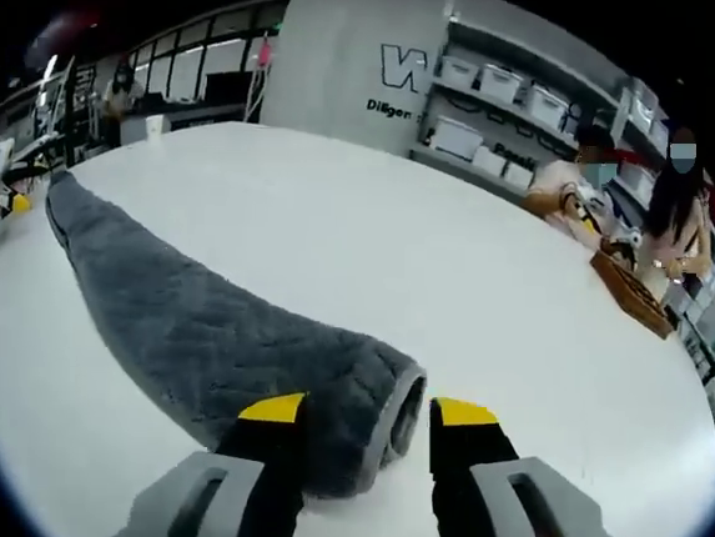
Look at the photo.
**Question:** Which has the larger distance to the camera, the surface at (267, 217) or the surface at (167, 172)?
**Answer:** surface at (167, 172)

**Question:** How far does the surface at (492, 286) sit from the surface at (305, 249) (millimetres)? Just the number.
**Answer:** 237

**Question:** Estimate the camera's range to the surface at (404, 99). Use millimetres. Just the number.
**Answer:** 2139

**Question:** Please report the distance between the lens and the surface at (492, 286). Use millimetres. Just the number.
**Answer:** 312

**Question:** The surface at (231, 196) vs the surface at (305, 249): is the first one nearer the camera?
**Answer:** nope

**Question:** Give me the range from the camera to the surface at (282, 65). Use millimetres. Just the number.
**Answer:** 2078

**Question:** Tell me how far it is between the surface at (267, 217) and the surface at (282, 65). Use millimetres. Just the number.
**Answer:** 2789

